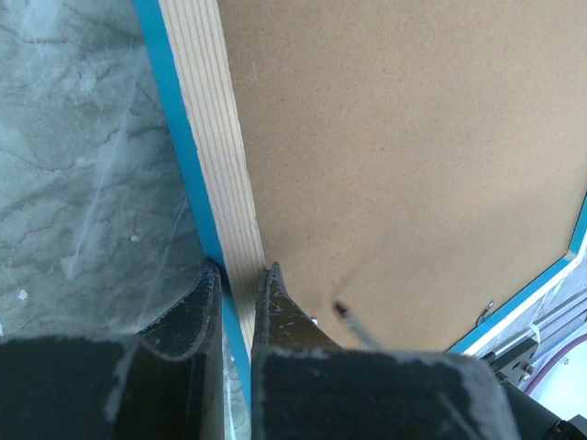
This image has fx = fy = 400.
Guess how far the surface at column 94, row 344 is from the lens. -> 3.3cm or so.
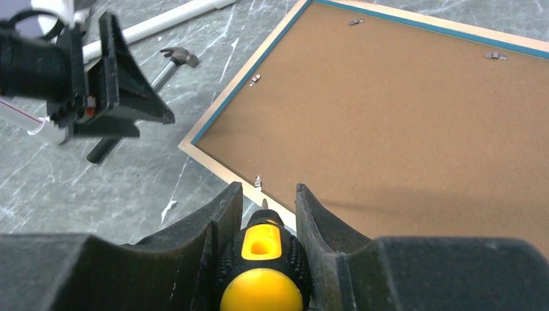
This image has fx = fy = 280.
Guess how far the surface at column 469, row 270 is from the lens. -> 3.1cm or so.
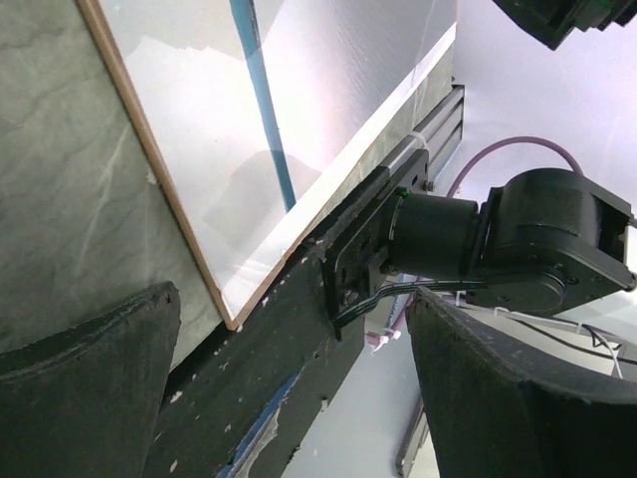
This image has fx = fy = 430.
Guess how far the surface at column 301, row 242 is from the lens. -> 24.4cm or so.
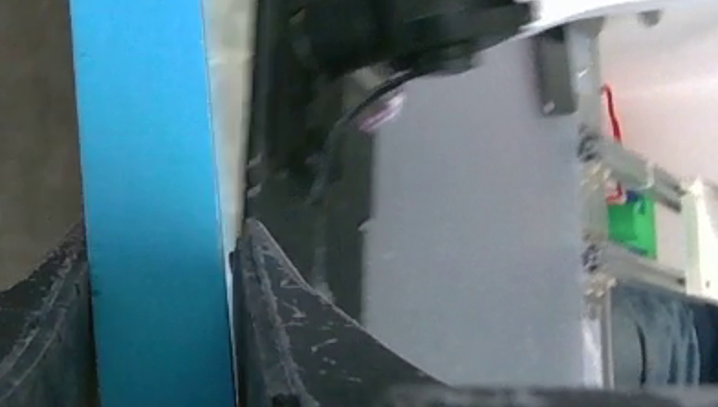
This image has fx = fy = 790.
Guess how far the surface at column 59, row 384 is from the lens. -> 8.7cm or so.
